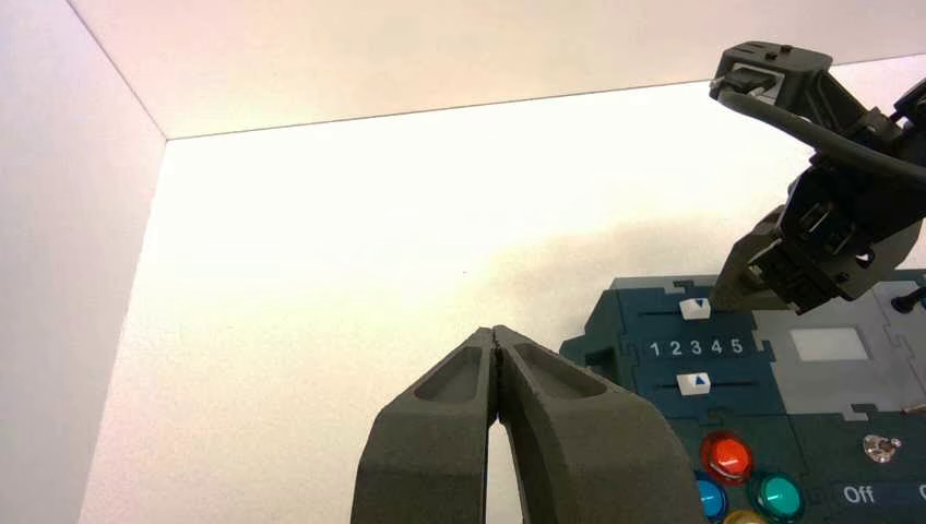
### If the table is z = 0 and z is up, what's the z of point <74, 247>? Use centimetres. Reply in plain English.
Its height is 8.1 centimeters.

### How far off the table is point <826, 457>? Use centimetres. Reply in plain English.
Its height is 8.8 centimeters.

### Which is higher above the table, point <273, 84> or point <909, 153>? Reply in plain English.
Point <909, 153> is higher.

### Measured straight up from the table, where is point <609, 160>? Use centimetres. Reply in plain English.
It's 0.0 centimeters up.

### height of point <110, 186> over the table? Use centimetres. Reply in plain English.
Its height is 6.8 centimeters.

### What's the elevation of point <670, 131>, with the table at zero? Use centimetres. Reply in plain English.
Its height is 0.0 centimeters.

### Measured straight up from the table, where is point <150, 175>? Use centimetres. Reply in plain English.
Its height is 2.0 centimeters.

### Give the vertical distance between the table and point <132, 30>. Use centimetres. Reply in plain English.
It's 15.0 centimeters up.

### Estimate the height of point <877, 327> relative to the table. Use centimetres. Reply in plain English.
Its height is 8.7 centimeters.

